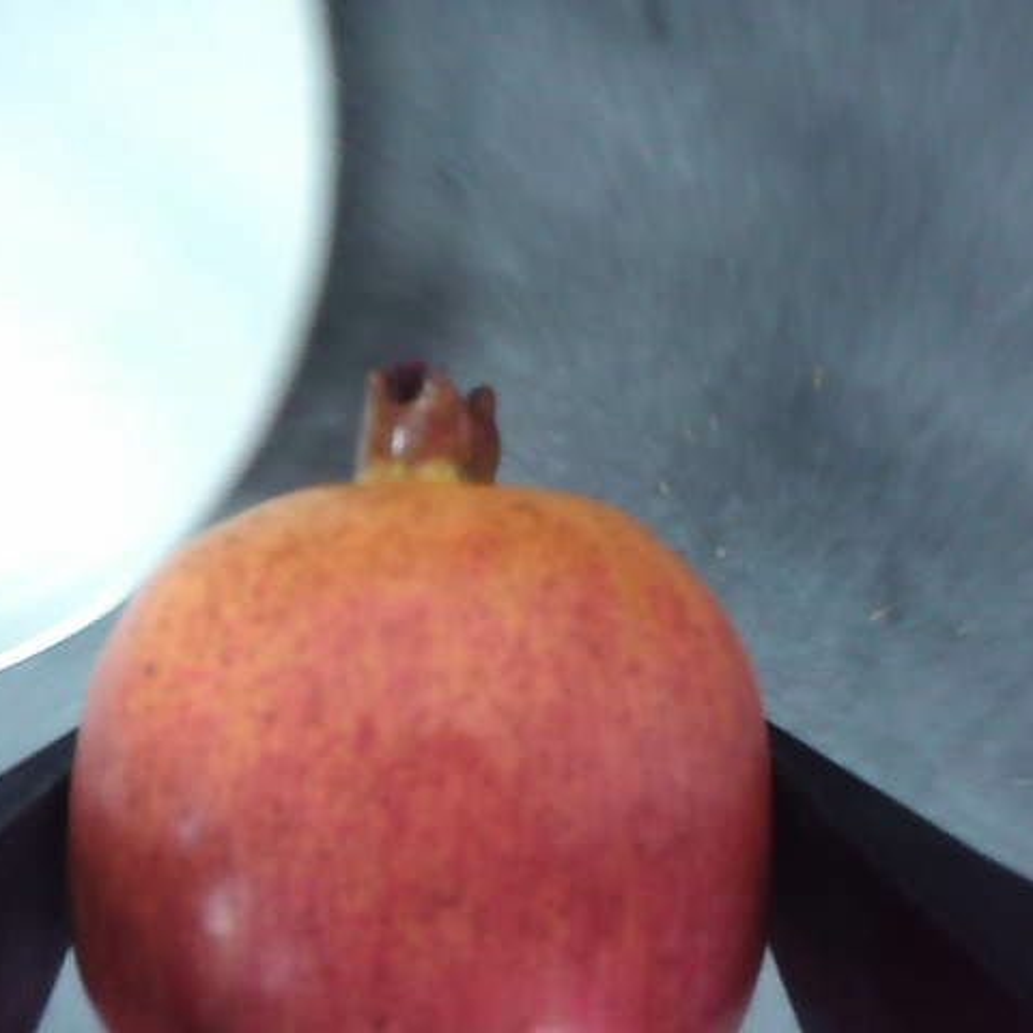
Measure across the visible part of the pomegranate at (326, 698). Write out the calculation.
Actual size ≈ 6.5 cm
Opposite edges: (89, 698), (758, 698)
Size in pixels = 758 - 89 = 669 px
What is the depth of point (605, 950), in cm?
7.7
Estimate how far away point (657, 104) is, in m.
0.170
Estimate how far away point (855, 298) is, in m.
0.173
